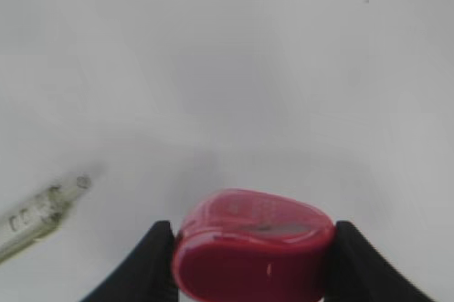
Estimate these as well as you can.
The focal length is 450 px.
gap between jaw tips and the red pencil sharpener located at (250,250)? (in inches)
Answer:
0.8 inches
